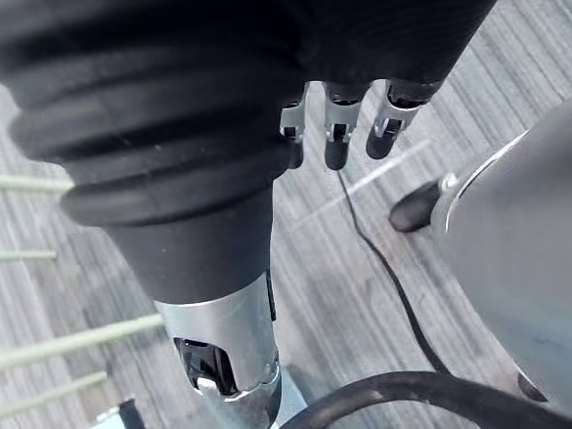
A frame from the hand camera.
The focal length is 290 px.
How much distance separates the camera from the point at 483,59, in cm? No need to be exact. 54
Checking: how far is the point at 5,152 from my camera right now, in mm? 1055
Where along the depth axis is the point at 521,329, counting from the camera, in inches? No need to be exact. 6
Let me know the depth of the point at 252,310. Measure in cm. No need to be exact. 7
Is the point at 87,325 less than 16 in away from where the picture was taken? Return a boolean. false
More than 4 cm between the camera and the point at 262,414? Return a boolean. true
